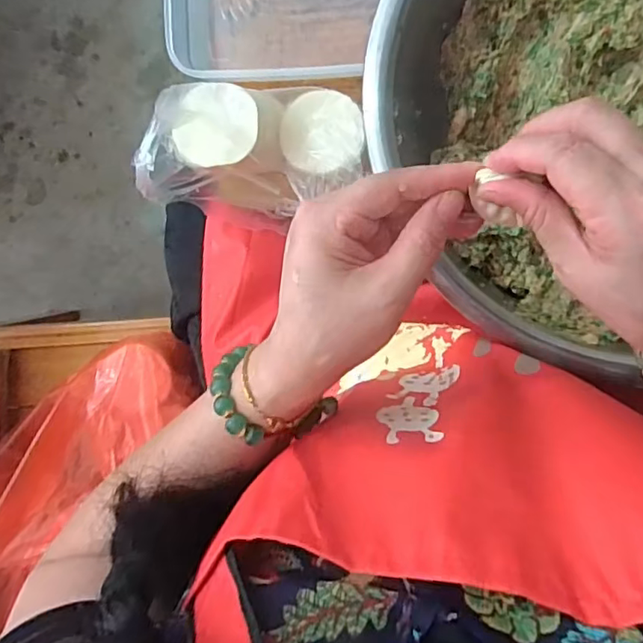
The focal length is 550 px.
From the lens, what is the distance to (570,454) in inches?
10.59

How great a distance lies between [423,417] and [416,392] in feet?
0.130

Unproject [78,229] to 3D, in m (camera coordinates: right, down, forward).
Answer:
(-0.470, -0.195, 1.134)

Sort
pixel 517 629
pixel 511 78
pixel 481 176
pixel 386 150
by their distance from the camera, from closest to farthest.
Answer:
1. pixel 517 629
2. pixel 481 176
3. pixel 386 150
4. pixel 511 78

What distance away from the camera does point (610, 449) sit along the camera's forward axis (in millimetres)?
269

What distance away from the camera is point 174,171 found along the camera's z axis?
44.1 centimetres

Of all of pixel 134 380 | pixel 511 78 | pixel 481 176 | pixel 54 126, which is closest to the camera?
pixel 481 176

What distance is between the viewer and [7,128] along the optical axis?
1.133 metres

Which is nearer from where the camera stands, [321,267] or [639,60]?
[321,267]

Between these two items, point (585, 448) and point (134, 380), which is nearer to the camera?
point (585, 448)

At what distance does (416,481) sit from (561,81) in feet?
1.011

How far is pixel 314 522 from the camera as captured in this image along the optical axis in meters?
0.245

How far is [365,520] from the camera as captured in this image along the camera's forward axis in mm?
246

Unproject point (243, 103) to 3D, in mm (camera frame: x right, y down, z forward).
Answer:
(-61, -180, 433)

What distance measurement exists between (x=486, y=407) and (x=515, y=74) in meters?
0.282

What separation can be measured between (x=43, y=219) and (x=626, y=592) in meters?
1.169

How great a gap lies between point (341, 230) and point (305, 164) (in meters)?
0.232

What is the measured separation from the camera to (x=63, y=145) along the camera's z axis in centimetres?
112.6

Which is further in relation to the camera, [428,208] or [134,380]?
[134,380]

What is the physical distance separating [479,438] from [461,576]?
7.4 cm

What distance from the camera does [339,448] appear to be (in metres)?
0.296

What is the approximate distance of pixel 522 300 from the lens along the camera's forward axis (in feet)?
1.322

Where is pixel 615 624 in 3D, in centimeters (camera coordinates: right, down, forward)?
(10.9, 10.7, 21.2)
